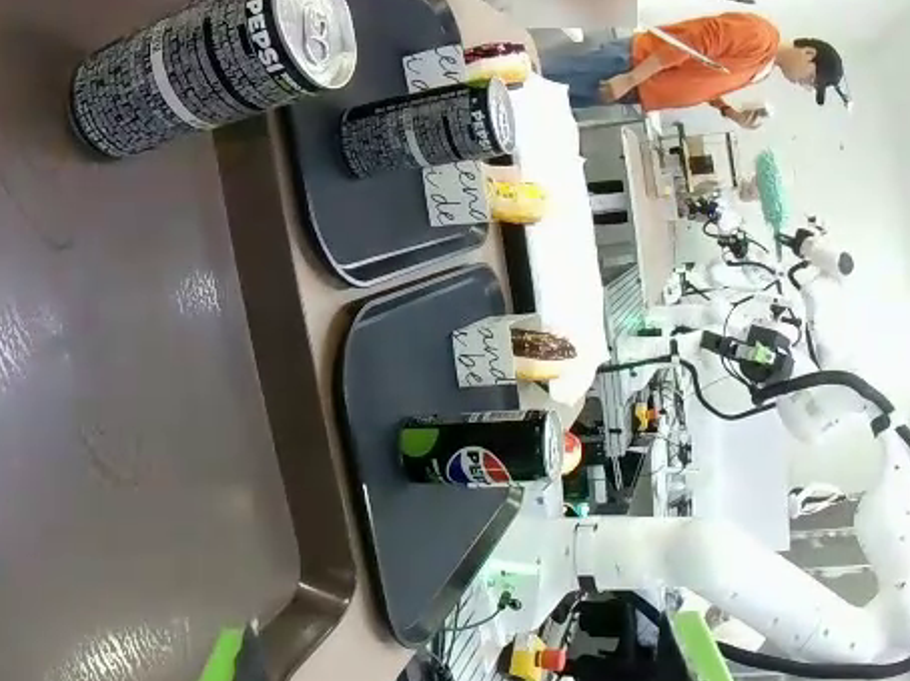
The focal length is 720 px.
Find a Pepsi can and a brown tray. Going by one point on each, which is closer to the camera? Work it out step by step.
Pepsi can: pixel (494, 449), depth ≈ 50.1 cm
Brown tray: pixel (39, 509), depth ≈ 25.0 cm
Compare the depths: 25.0 < 50.1
Closer: brown tray
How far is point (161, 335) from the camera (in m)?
0.314
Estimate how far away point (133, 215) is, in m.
0.297
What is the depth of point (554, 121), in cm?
89.2
